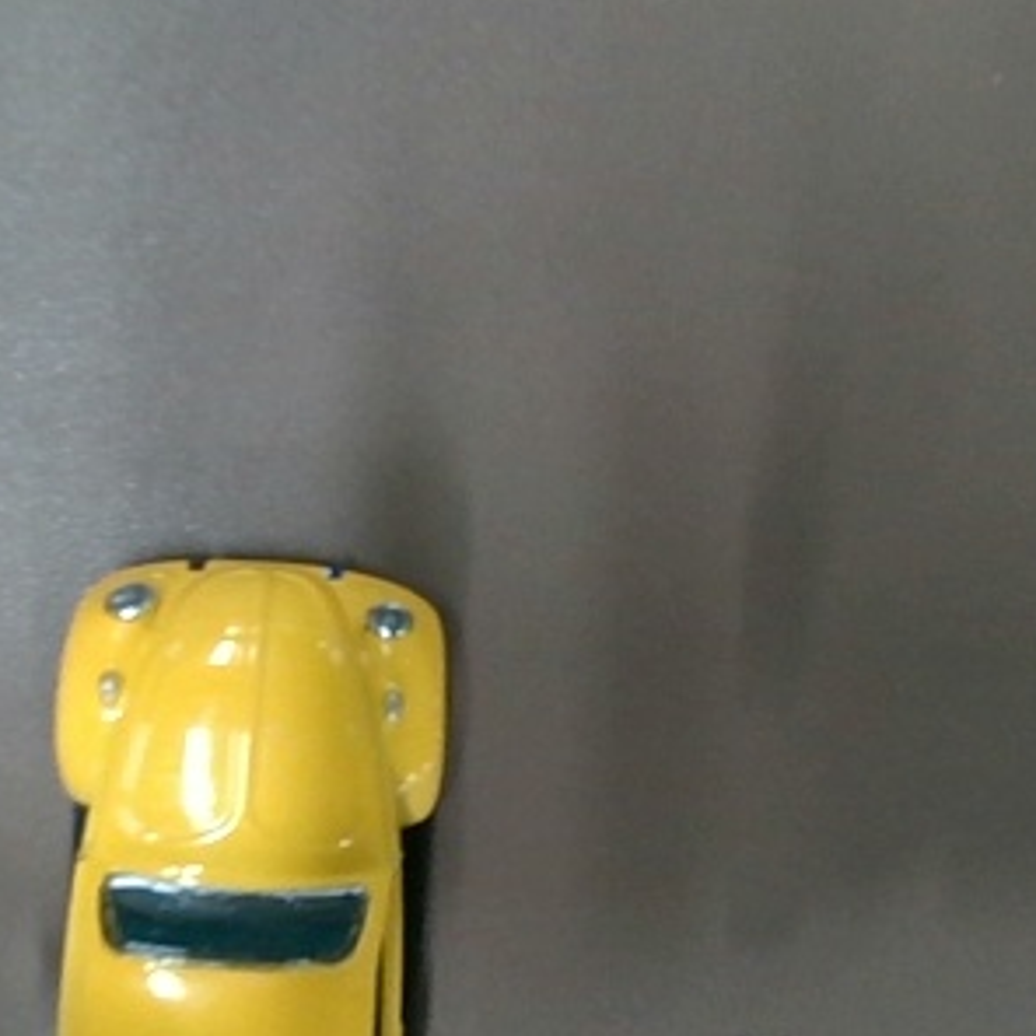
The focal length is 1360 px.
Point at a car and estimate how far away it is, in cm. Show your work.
Location: (225, 922)
Edge pixels: (60, 965), (403, 975)
Span in pixels = √((403 − 60)² + (975 − 965)²) = 343 px
Real span ≈ 4.1 cm
Depth = focal length × real span / span in pixels = 1360 × 4.1 / 343 = 16.3 cm
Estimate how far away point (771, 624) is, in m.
0.181
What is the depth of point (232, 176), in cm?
17.2
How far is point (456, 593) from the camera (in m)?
0.179
